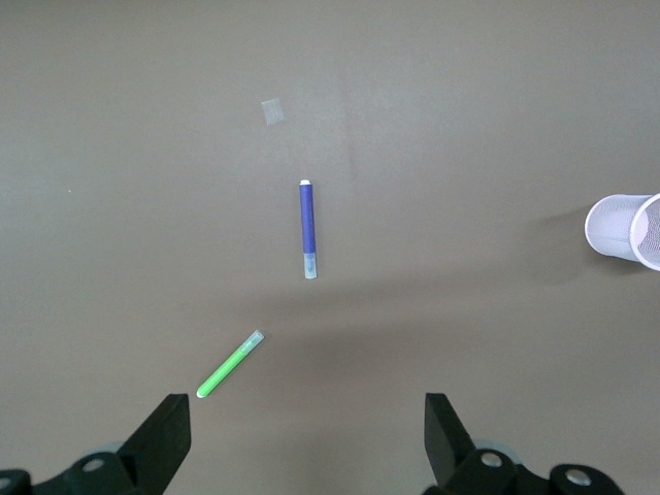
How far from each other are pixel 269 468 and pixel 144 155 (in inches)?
19.33

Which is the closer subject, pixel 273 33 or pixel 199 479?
pixel 273 33

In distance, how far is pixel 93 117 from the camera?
533 millimetres

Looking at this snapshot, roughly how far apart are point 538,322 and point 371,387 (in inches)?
9.85

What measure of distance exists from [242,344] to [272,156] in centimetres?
26.8

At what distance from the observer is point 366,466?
1.952 ft

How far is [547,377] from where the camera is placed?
1.841ft

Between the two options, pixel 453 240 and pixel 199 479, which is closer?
pixel 453 240

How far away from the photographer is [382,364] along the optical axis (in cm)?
56.9

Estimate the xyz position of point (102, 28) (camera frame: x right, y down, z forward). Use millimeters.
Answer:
(-300, -291, 515)

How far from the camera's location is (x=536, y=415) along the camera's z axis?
57.0cm

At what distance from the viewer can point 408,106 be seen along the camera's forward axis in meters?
0.51

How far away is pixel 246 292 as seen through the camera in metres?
0.56

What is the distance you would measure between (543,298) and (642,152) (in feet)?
0.73

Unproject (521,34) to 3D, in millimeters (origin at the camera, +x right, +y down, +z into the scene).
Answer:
(235, -271, 494)

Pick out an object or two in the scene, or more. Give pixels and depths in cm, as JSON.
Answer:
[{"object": "green pen", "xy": [228, 366], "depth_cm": 57.0}, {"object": "purple pen", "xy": [307, 228], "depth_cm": 53.7}]

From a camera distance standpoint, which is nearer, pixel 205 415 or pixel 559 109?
pixel 559 109

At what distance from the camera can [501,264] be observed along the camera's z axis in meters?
0.54
